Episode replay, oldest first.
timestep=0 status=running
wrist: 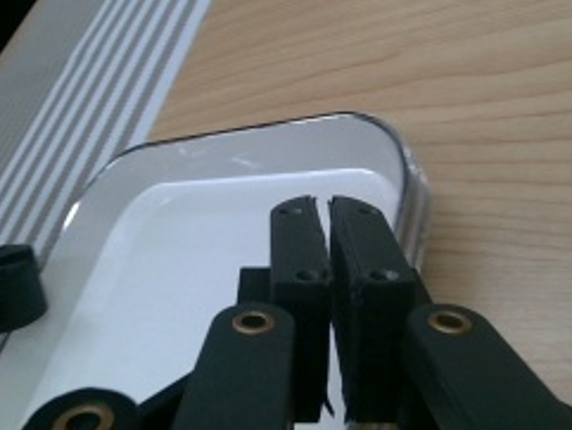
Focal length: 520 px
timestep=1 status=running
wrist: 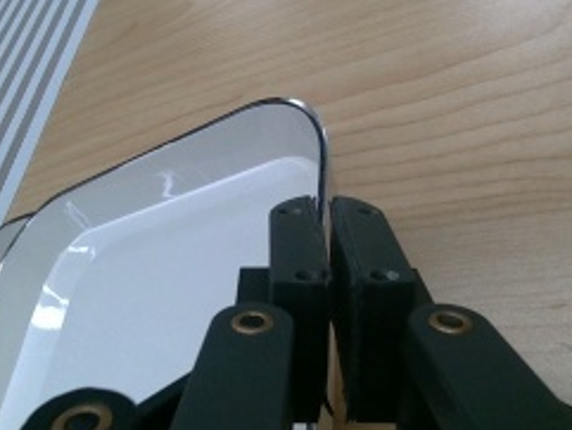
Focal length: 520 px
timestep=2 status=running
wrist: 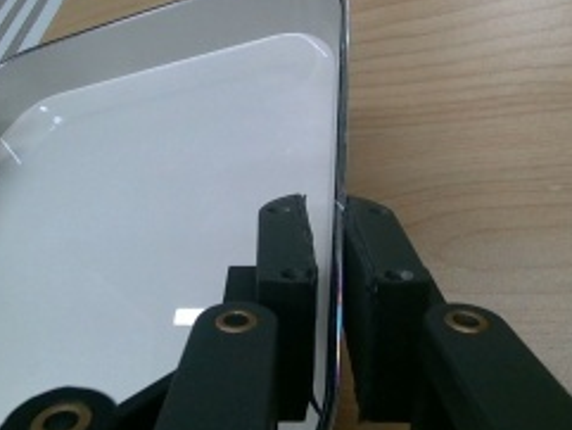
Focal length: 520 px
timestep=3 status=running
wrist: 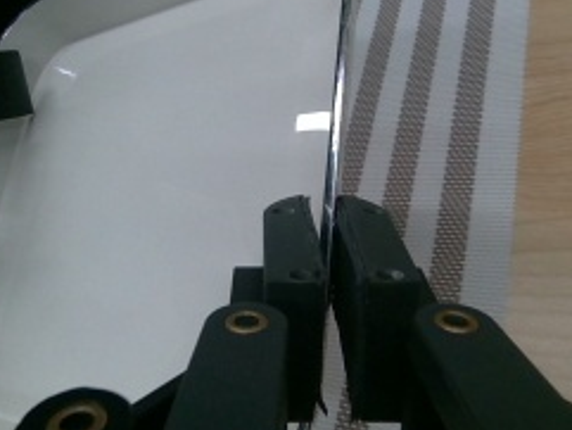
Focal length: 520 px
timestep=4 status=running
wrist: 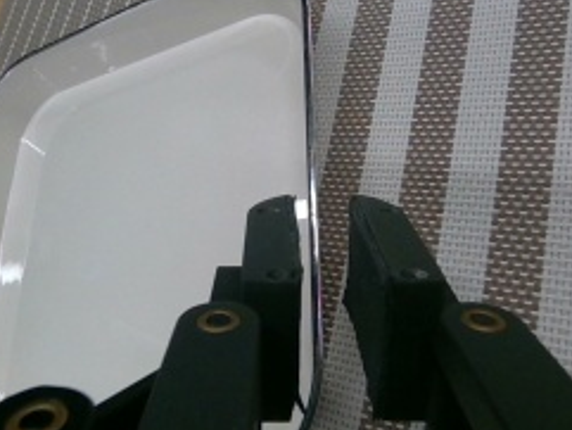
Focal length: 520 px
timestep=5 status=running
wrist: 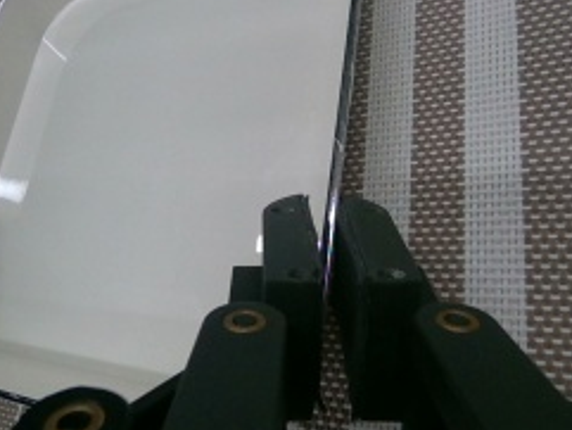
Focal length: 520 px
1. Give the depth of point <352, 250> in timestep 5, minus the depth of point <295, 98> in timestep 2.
-8.3 cm.
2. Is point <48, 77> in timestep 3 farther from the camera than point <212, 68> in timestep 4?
Yes.
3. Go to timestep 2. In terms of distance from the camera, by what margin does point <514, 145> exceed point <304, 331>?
7.4 cm.
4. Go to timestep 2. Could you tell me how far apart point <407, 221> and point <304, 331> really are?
8.0 cm.
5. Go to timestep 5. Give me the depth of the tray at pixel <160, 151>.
14.9 cm.
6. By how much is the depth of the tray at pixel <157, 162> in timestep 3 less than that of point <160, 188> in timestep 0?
3.9 cm.
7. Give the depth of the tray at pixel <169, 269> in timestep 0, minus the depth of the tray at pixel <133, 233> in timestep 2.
3.7 cm.
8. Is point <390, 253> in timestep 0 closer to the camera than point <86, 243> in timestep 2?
Yes.
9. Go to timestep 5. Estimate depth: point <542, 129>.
10.3 cm.
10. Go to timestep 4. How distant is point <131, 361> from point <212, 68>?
9.9 cm.
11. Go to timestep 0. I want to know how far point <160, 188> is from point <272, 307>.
15.9 cm.
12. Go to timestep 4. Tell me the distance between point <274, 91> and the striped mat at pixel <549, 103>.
7.7 cm.
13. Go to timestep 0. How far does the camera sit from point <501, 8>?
18.3 cm.
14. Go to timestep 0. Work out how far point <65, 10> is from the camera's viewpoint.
47.6 cm.
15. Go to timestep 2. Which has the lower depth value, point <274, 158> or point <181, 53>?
Point <274, 158>.
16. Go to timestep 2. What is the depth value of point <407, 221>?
14.7 cm.
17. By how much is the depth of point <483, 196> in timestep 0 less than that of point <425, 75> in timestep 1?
4.1 cm.
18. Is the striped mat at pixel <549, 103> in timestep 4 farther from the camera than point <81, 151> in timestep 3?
No.
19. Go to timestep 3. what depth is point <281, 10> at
18.0 cm.
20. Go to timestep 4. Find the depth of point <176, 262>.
15.8 cm.
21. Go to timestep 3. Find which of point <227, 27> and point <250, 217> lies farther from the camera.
Point <227, 27>.
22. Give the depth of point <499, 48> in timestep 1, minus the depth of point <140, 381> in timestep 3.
4.1 cm.
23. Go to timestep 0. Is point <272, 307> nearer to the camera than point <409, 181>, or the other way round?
Point <272, 307>.
